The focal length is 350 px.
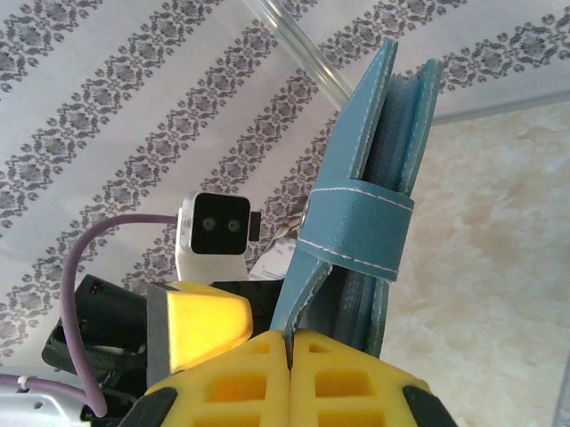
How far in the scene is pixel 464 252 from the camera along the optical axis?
0.435 metres

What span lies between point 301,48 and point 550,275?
24.98 inches

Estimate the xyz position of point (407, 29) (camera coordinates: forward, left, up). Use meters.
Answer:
(0.586, -0.206, 0.317)

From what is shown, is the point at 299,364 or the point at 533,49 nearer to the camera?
the point at 299,364

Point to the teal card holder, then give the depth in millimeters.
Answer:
(374, 178), 94 millimeters

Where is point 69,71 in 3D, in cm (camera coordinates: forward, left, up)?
(59.8, 37.3, 25.2)

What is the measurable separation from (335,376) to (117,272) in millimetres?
676

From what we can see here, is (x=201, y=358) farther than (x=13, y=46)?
No

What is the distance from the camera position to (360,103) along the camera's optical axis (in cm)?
9.4

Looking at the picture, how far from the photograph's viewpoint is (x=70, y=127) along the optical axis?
606mm

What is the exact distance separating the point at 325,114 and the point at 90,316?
0.696 metres

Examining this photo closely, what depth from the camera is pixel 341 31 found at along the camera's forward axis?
2.224ft

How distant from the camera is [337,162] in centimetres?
9.7

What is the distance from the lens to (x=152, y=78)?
2.152 ft

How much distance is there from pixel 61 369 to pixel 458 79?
685 millimetres

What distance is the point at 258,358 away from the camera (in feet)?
0.245

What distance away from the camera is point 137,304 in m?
0.266

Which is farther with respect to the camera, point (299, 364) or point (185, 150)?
point (185, 150)
